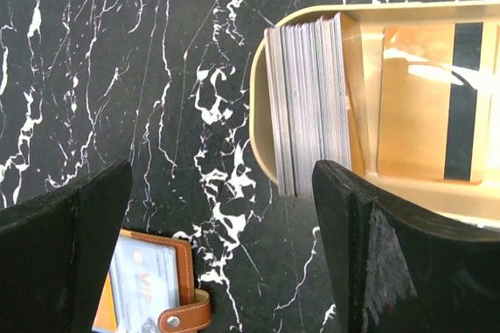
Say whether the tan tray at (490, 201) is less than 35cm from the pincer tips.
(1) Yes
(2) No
1

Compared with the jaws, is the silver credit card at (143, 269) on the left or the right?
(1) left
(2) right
1

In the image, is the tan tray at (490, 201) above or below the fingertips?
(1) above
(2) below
2

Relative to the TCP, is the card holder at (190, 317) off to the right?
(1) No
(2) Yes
1

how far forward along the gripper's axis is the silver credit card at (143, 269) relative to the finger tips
0.3in

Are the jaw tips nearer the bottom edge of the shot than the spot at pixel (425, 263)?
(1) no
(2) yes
1

